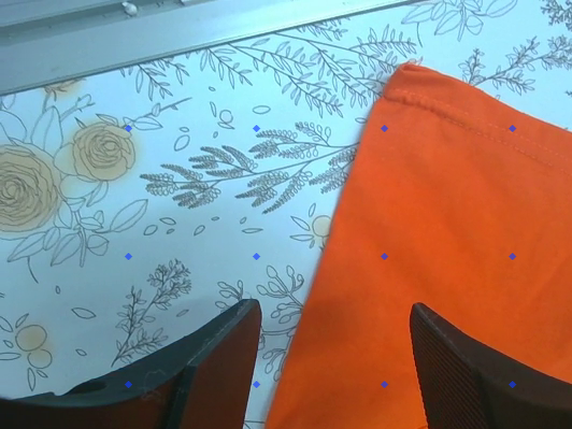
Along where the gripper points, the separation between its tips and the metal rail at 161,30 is 12.9 cm.
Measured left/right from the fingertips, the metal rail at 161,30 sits 8.3 cm to the left.
